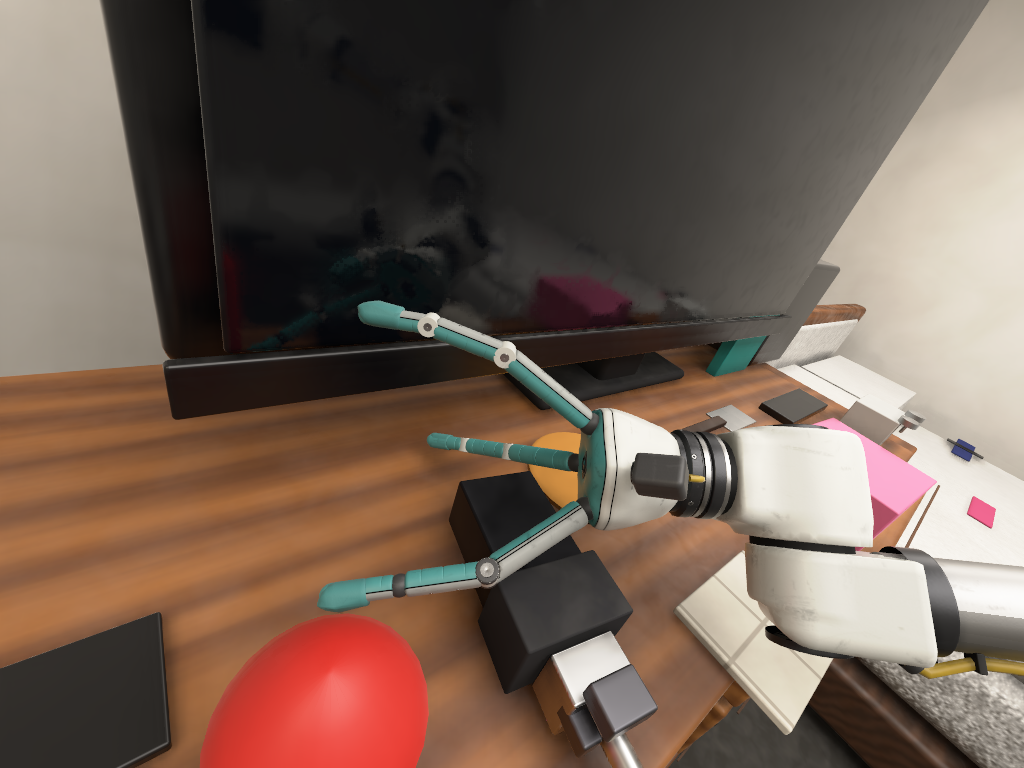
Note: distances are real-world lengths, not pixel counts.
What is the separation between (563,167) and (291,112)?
7.50 inches

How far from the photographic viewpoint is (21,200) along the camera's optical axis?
2.404ft

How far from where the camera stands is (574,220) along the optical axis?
0.361 m

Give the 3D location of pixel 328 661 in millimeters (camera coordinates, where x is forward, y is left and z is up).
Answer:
(130, 57, -86)

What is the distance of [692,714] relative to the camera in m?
0.292

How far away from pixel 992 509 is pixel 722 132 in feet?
5.697

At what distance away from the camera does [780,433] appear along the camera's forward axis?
271 mm

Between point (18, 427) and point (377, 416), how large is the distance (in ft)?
0.908

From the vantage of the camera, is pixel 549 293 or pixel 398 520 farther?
pixel 549 293

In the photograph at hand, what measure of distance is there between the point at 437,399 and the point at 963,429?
2.482 meters

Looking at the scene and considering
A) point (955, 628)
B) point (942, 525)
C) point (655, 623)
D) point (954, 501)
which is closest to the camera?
point (955, 628)

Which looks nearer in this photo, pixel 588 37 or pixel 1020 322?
pixel 588 37

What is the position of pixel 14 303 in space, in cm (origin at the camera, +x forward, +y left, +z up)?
(80.0, 94.8, 15.3)

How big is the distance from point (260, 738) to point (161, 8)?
0.990ft

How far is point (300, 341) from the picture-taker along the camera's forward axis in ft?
0.917

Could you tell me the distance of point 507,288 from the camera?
0.360 m

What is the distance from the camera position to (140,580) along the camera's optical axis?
0.882ft

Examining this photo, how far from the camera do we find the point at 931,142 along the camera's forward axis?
1817mm

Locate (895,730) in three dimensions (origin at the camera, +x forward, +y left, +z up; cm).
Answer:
(102.1, -93.2, -84.2)

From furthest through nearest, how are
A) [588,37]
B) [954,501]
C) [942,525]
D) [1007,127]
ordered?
[1007,127], [954,501], [942,525], [588,37]

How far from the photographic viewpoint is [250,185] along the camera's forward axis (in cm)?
21.7

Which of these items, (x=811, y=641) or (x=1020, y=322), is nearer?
(x=811, y=641)

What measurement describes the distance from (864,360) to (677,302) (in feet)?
7.145
